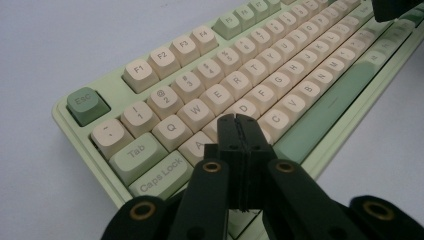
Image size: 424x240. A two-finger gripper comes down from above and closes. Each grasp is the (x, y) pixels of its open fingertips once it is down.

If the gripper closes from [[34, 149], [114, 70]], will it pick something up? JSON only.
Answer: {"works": true}

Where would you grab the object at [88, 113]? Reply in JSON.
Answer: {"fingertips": [[56, 156], [112, 71]]}

